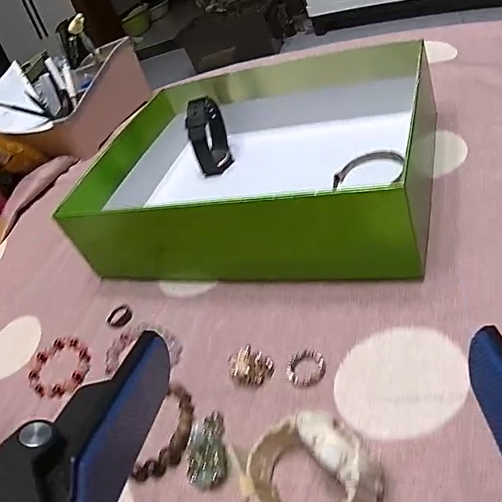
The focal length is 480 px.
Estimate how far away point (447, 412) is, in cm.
22.0
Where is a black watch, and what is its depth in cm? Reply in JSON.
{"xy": [209, 137], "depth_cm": 46.2}
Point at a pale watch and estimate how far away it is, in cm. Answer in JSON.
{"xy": [314, 475], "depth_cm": 21.2}
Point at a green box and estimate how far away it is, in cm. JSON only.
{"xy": [252, 235], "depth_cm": 29.3}
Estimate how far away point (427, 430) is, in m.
0.216
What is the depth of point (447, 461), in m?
0.200
